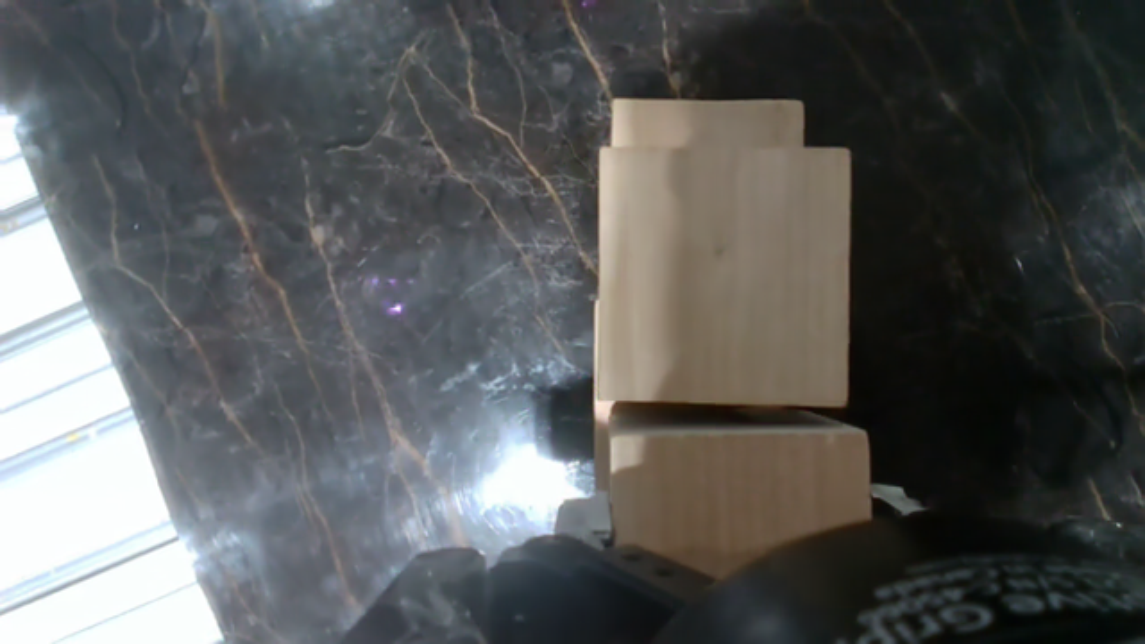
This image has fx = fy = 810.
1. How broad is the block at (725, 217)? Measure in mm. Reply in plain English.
Side to side, the width of the block at (725, 217) is about 57 mm.
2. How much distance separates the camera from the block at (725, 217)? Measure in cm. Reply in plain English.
The z-distance from the camera to the block at (725, 217) is 18.8 cm.
